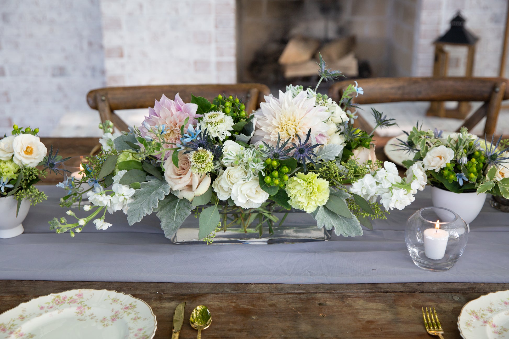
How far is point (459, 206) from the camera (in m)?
0.927
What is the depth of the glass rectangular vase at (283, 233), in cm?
90.7
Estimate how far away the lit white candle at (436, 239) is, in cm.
80.1
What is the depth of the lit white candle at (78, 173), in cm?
108.9
